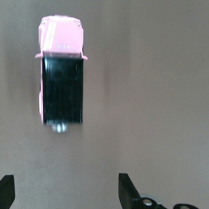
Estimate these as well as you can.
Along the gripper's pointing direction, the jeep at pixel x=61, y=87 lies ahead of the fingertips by 2.1 centimetres.
